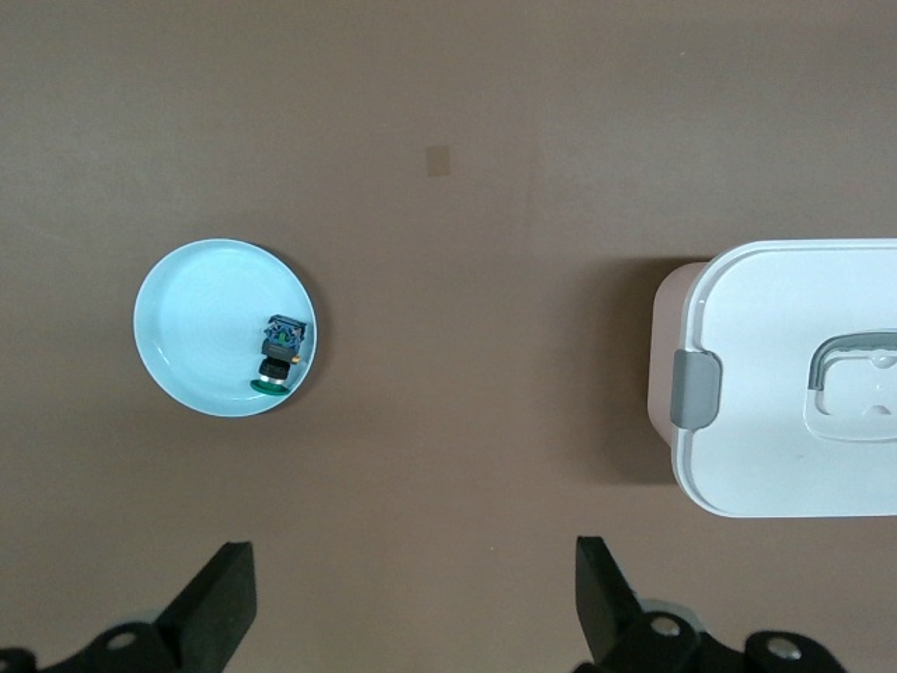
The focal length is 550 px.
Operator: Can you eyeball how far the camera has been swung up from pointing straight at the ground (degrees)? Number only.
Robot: 10
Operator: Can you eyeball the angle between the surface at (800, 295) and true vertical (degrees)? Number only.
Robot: 86
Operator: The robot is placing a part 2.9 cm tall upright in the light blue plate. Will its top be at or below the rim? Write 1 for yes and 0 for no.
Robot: 0
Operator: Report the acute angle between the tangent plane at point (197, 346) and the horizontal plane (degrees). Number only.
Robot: 1
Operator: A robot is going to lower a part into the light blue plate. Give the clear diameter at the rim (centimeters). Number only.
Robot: 17.3
